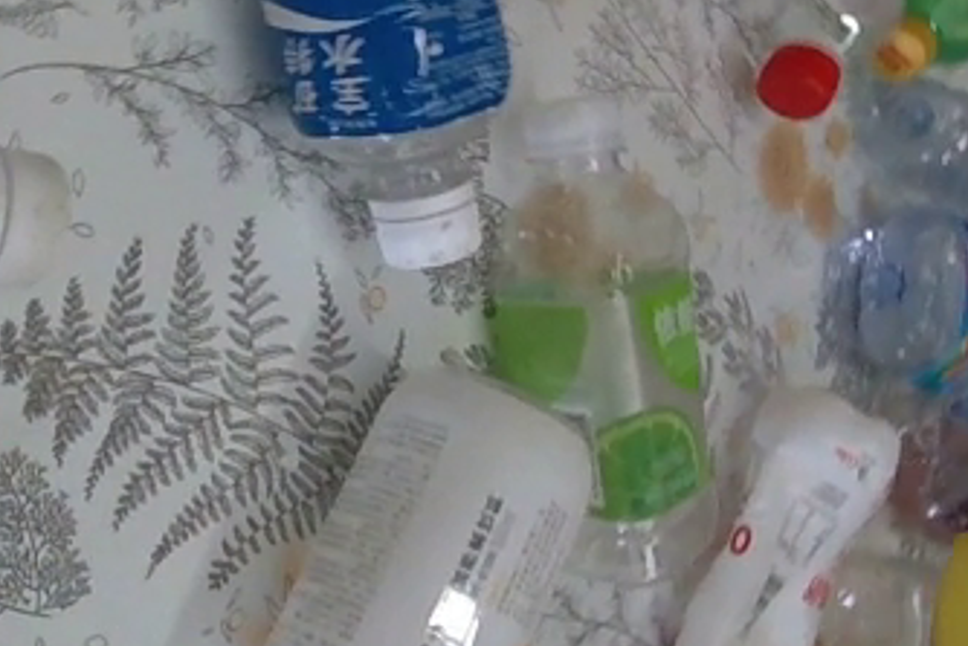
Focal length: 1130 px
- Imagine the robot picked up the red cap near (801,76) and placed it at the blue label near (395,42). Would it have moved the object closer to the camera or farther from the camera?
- closer
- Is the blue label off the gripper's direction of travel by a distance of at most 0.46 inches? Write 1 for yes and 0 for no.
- 0
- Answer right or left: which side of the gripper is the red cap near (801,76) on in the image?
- right
